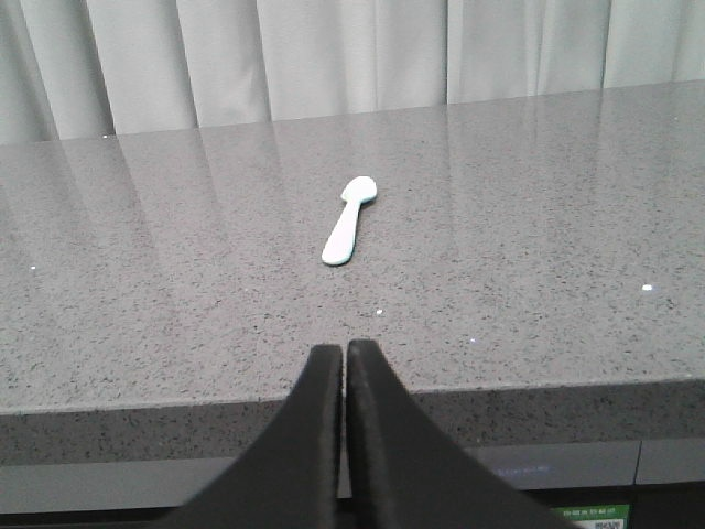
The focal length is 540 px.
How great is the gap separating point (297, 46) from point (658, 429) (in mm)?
703

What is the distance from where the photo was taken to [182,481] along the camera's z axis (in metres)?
0.316

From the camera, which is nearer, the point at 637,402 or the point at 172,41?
the point at 637,402

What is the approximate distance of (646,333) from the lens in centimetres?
29.3

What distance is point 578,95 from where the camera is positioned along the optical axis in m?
0.802

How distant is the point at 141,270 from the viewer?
429 millimetres

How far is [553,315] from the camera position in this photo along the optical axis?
316 mm

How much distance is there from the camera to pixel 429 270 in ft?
1.245

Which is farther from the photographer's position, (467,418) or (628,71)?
(628,71)

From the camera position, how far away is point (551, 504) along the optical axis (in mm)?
317

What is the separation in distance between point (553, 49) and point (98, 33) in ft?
2.190

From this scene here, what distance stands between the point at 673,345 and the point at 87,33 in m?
0.877

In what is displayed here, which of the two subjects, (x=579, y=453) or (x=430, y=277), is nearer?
(x=579, y=453)

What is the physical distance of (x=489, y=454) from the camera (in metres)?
0.296

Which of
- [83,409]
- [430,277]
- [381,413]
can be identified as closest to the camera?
[381,413]

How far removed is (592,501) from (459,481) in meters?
0.301

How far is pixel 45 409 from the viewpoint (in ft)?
0.958

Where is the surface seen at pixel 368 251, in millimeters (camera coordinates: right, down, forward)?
(23, 7, 415)

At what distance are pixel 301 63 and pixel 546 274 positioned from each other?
1.934 feet

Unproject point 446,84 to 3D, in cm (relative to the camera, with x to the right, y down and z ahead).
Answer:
(16.5, -24.0, 83.6)

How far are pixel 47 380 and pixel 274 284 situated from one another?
0.482ft

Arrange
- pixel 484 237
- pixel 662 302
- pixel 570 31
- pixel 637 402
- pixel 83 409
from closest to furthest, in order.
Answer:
pixel 637 402
pixel 83 409
pixel 662 302
pixel 484 237
pixel 570 31

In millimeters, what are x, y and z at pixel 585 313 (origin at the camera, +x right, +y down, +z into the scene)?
(141, 40, 315)
